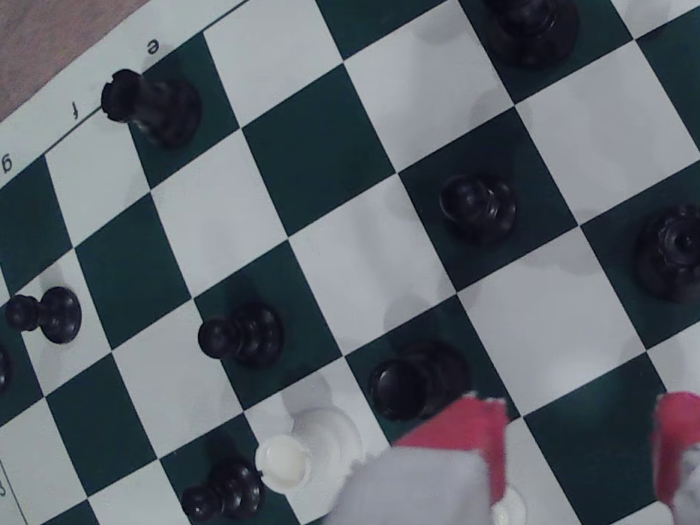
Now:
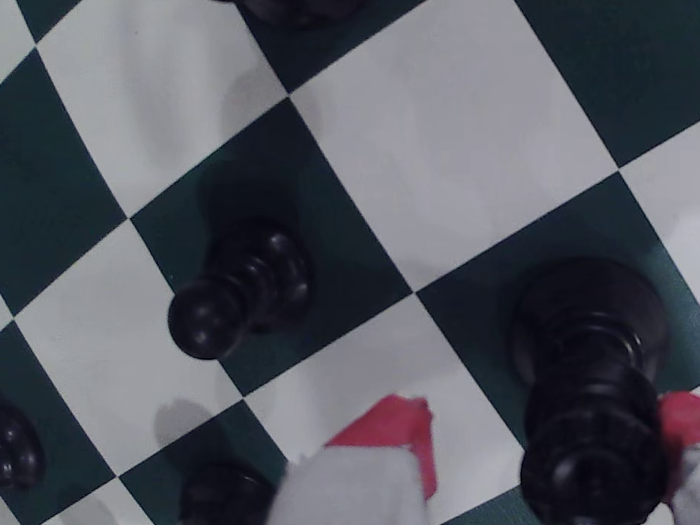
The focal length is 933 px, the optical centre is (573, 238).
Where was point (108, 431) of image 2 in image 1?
[345, 321]
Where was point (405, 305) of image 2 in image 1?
[573, 233]
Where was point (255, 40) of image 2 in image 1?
[495, 70]
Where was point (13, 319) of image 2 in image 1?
[287, 239]
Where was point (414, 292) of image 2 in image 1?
[579, 225]
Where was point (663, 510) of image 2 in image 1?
out of view
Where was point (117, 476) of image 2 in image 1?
[343, 356]
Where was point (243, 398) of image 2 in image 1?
[456, 292]
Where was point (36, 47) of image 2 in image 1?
[343, 63]
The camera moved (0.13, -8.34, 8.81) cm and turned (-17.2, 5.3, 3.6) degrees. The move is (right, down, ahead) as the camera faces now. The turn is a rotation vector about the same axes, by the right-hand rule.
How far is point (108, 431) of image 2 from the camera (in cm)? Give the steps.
Match in image 1: (345, 321)
Lens distortion: too large to triangulate
Depth: about 15.2 cm
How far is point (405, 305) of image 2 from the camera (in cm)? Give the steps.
Match in image 1: (573, 233)
Lens distortion: small
Without the rotation = (573, 233) rotated by (17.2, -5.3, -3.6) degrees = (474, -54)
Disparity in y = -54 - 305 = -359 px
Pixels from centre = -54 - 238 = -292 px
Depth = (focal length * move down - pixels from centre * move ahead) / disparity = (933 * (-8.34) - (-292) * 8.81) / (-359) = (-7781.22 - (-2572.52)) / (-359) = -5208.7 / (-359) = 14.5 cm
